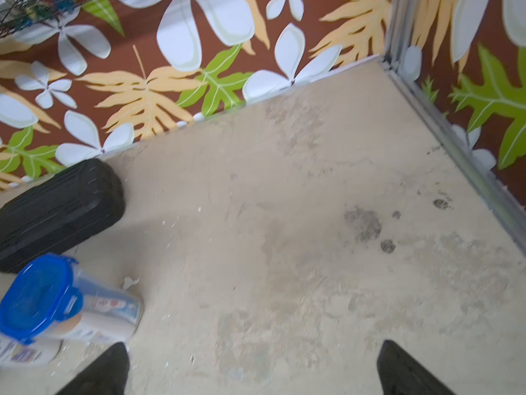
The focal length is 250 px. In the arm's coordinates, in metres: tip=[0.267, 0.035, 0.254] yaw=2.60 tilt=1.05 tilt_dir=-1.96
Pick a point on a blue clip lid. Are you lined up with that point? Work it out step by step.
Blue clip lid: pixel (41, 299)
Where the gripper would land if it went straight down: (306, 376)
Error right in the picture ≈ -0.261 m
Error up in the picture ≈ 0.062 m
Picture right, in the arm's axes = (cos(yaw), sin(yaw)) = (cos(2.60), sin(2.60)) = (-0.857, 0.516)
Picture up, in the arm's axes = (-sin(yaw), cos(yaw)) = (-0.516, -0.857)
Move = error right * picture right + error up * picture up = -0.261 * (-0.857, 0.516) + 0.062 * (-0.516, -0.857) = (0.192, -0.188) m
Goal = tip + move = (0.267, 0.035) + (0.192, -0.188) = (0.459, -0.153) m
Length of the move = sqrt(0.192^2 + (-0.188)^2) = 0.269 m
Lined up (within 0.02 m)? 0.269 >= 0.02, so no
